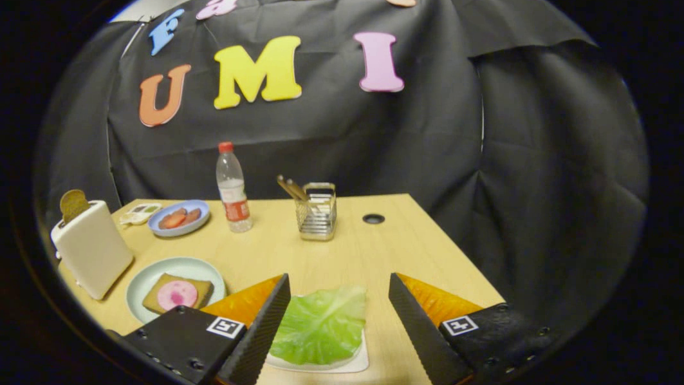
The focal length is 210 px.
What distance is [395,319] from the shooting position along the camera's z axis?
0.212m

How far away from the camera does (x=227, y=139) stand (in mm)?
665

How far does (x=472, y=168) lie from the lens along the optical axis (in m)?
0.718

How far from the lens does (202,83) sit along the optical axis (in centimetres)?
56.6

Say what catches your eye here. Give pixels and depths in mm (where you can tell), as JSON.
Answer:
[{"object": "table", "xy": [378, 252], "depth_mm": 368}, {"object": "white toaster", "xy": [91, 248]}, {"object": "pale green plate", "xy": [146, 274]}, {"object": "white tray", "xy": [358, 361]}, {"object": "blue dish", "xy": [179, 217], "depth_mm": 431}, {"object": "wire holder", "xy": [316, 212]}]

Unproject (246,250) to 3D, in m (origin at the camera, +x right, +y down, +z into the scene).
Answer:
(-0.194, 0.135, 0.374)

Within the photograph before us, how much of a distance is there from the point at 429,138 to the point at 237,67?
31.88 inches

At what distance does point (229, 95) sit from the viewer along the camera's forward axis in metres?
0.610

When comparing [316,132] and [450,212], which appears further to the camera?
[450,212]

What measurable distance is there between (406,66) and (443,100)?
0.206 m

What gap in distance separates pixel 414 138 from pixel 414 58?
14.77 inches

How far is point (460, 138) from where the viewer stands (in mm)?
689

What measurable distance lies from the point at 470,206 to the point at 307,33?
1047 mm

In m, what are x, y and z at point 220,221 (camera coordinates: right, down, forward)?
(-0.330, 0.094, 0.488)

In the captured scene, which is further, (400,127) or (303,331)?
(400,127)

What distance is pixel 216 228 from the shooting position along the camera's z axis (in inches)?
17.71

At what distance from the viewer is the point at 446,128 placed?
687 millimetres

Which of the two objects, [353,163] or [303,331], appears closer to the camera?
[303,331]
